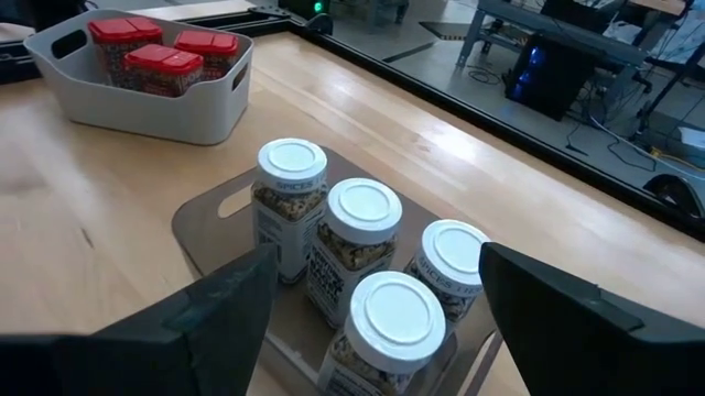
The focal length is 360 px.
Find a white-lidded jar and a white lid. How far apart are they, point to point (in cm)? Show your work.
White-lidded jar: pixel (354, 248), depth ≈ 21.1 cm
White lid: pixel (394, 323), depth ≈ 15.8 cm
Difference in the image plane ≈ 3.1 cm
Depth difference = 21.1 - 15.8 = 5.3 cm
Distance = sqrt(difference in the image plane^2 + depth difference^2) = sqrt(3.1^2 + 5.3^2) = 6.1 cm
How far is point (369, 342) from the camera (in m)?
0.151
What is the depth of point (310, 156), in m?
0.236
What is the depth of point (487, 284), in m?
0.099
